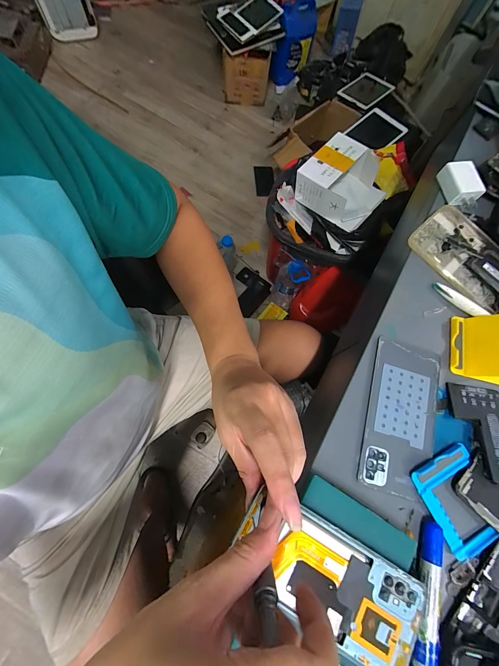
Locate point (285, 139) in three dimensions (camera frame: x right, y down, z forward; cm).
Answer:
(15.0, -79.8, 113.5)

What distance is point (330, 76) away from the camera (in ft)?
4.436

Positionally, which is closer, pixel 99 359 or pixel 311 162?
pixel 99 359

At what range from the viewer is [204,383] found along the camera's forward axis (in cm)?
51.7

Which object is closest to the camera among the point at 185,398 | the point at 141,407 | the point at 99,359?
the point at 99,359

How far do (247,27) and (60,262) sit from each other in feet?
5.153

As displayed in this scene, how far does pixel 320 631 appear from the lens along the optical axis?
14.0 cm

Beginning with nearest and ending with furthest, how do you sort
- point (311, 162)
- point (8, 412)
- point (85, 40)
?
point (8, 412) → point (311, 162) → point (85, 40)

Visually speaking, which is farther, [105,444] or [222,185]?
[222,185]

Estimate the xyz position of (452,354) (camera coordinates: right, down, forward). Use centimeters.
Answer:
(23.2, 2.5, 31.3)

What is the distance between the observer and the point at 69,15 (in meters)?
1.338

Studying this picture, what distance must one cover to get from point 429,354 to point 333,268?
566mm

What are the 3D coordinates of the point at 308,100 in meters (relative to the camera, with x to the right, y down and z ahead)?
(0.286, -1.120, 1.325)

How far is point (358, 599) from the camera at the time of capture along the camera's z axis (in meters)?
0.224

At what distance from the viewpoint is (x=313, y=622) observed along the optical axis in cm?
14.5

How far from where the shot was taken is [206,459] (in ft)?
3.005

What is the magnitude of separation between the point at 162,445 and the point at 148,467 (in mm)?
74

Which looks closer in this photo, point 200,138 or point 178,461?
point 178,461

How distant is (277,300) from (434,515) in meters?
0.901

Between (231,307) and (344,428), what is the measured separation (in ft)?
0.609

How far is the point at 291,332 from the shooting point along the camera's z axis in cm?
54.4

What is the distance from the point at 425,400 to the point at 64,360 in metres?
0.357

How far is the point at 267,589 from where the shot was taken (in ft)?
0.543
